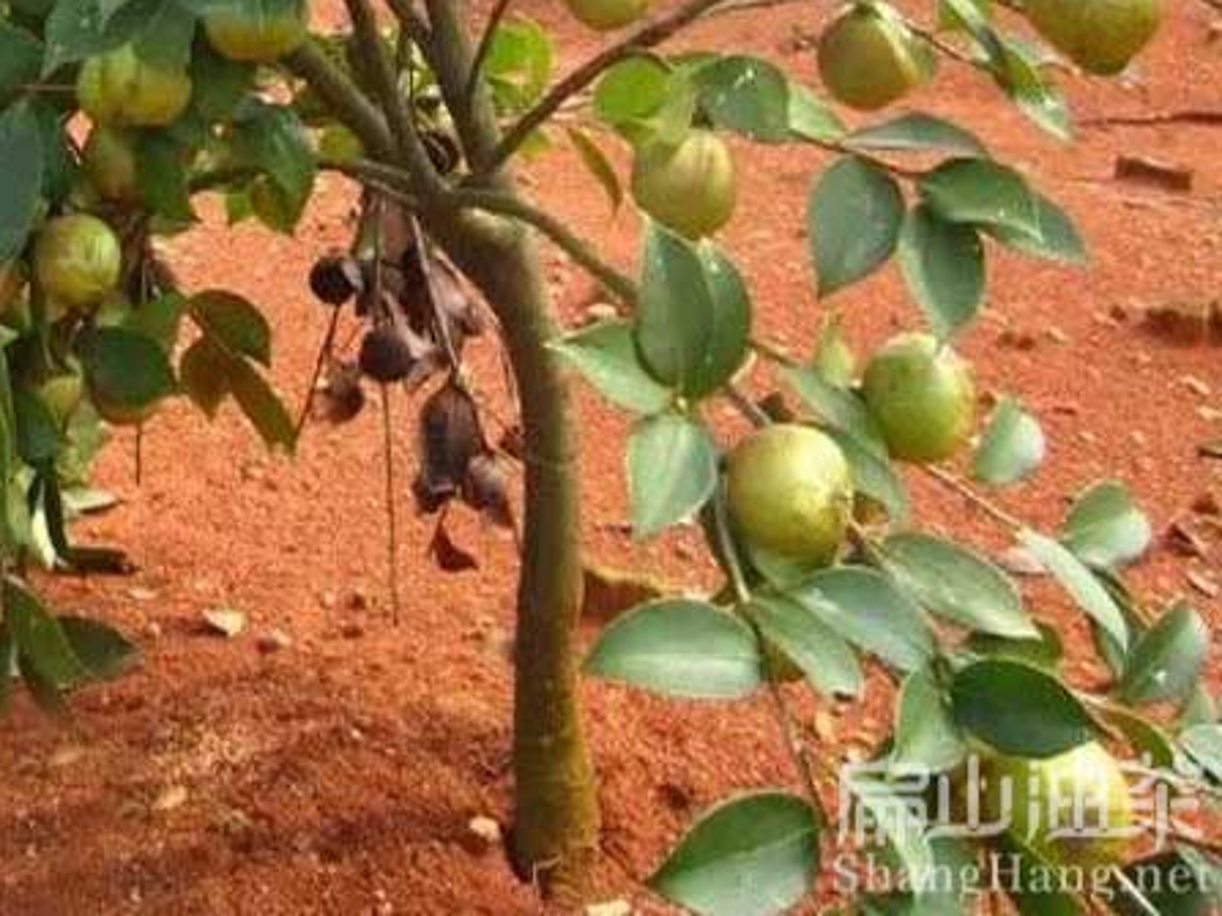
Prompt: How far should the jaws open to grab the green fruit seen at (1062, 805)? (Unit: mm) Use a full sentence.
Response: For the green fruit seen at (1062, 805), the width is 44 millimetres.

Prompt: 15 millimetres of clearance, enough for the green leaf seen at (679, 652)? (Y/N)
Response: N

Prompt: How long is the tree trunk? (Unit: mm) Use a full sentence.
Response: The overall length of the tree trunk works out to 274 millimetres.

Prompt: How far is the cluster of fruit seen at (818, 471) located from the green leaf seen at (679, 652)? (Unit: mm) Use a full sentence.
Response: A straight line from the cluster of fruit seen at (818, 471) to the green leaf seen at (679, 652) would be 72 millimetres long.

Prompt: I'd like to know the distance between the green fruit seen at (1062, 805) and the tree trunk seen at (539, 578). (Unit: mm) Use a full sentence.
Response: The estimated distance from the tree trunk seen at (539, 578) to the green fruit seen at (1062, 805) is 423 millimetres.

